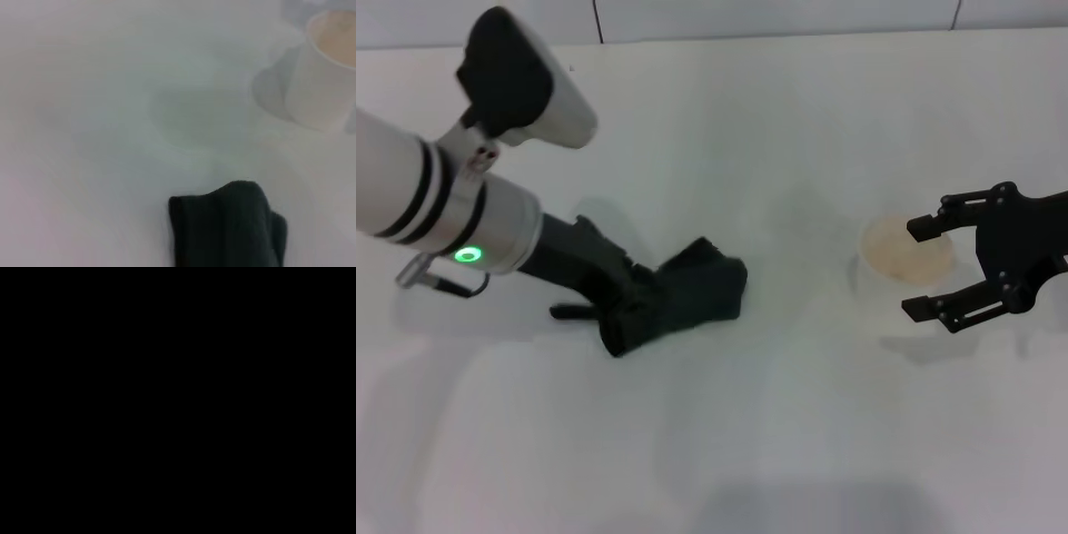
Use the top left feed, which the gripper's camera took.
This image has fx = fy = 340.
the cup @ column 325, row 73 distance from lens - 25 cm.
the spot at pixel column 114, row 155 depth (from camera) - 27 cm.
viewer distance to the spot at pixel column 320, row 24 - 27 cm.
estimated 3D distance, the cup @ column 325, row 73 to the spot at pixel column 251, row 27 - 15 cm.
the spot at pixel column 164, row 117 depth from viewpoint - 29 cm.
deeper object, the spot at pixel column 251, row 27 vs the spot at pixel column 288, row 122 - The spot at pixel column 251, row 27.
